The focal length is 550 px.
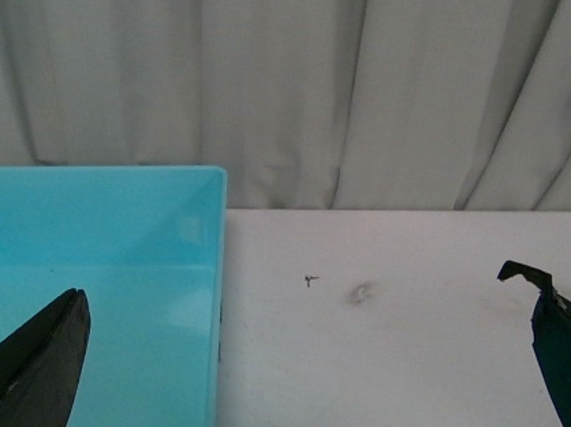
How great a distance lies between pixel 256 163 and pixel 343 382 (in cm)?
23.0

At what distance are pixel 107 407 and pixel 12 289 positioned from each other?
0.161 meters

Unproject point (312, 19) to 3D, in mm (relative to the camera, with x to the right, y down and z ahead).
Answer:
(22, -161, 445)

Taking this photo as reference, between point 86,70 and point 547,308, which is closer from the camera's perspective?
point 547,308

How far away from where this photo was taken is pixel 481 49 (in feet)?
1.531

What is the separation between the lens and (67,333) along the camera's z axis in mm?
89

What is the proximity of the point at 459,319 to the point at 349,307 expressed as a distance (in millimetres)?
91

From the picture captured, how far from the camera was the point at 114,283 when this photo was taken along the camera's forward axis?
1.567ft

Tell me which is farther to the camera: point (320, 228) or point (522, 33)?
point (320, 228)

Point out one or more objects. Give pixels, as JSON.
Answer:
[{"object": "open teal box", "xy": [209, 253]}]

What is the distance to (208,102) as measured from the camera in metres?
0.488

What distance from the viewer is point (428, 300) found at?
0.485m

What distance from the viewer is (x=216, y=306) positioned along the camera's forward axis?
32.4 centimetres

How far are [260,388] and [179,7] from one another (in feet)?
1.012

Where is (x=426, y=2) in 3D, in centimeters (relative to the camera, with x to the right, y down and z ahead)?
(11.3, -17.0, 43.3)

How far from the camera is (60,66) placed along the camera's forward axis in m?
0.458

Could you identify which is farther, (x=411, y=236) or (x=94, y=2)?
(x=411, y=236)

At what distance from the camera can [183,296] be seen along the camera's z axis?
0.467 meters
